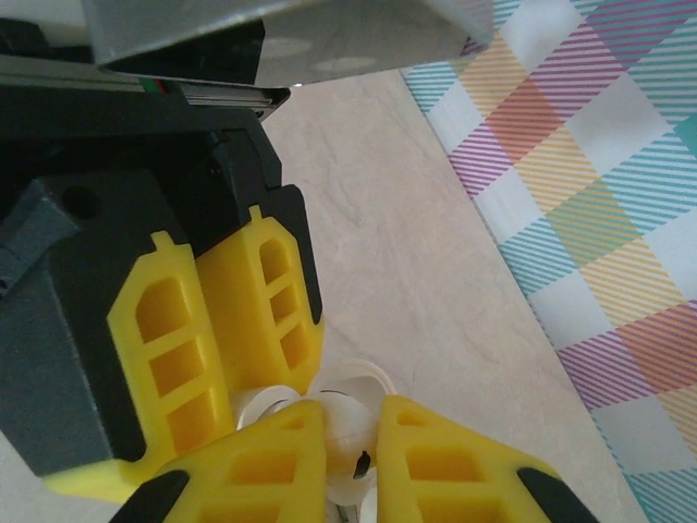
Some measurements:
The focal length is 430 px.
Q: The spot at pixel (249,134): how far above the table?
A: about 29.6 cm
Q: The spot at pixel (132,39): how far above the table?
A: about 33.5 cm
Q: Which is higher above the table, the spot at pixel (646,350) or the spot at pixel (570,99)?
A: the spot at pixel (570,99)
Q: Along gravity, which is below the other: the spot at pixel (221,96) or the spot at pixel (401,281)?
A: the spot at pixel (401,281)
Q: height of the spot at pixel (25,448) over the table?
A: about 25.8 cm
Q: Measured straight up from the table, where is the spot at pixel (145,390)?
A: about 28.7 cm
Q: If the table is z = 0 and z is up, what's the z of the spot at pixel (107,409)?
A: about 28.9 cm
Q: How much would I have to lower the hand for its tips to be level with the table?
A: about 28.2 cm
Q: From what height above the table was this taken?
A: about 36.8 cm
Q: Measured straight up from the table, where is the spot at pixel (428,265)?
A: about 0.0 cm
